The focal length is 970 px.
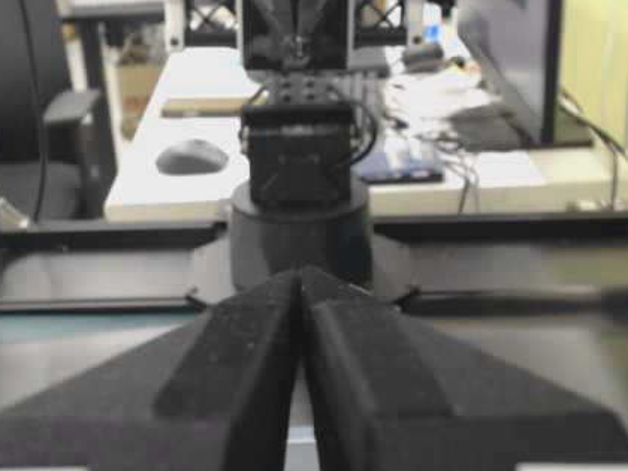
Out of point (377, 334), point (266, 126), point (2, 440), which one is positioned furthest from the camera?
point (266, 126)

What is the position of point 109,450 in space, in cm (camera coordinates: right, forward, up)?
(-1.7, 8.1, -1.8)

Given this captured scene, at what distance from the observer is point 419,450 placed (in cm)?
8.4

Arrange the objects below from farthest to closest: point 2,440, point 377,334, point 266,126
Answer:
point 266,126, point 377,334, point 2,440

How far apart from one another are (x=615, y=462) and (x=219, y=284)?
746 mm

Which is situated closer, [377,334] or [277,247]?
[377,334]

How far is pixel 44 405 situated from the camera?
3.59 inches

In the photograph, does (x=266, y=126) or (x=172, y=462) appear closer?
(x=172, y=462)

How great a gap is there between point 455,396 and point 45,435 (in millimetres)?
38

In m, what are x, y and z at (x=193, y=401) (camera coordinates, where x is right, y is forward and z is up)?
(-0.012, 0.094, -0.016)

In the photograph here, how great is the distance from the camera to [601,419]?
0.087 metres

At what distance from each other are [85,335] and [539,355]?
1.147 feet

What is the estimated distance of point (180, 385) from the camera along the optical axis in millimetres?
98

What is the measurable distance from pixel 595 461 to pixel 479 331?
0.675 meters

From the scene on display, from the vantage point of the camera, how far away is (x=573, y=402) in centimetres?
9.1

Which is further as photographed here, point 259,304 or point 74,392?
point 259,304

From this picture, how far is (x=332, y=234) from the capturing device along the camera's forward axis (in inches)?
29.27

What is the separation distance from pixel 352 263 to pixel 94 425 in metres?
0.684

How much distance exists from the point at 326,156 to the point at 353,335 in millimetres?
624

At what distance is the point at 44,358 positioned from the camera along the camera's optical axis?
0.735 metres

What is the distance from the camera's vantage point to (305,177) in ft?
2.428

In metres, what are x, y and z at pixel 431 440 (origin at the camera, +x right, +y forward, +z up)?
(0.010, 0.085, -0.018)

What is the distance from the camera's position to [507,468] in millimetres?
80
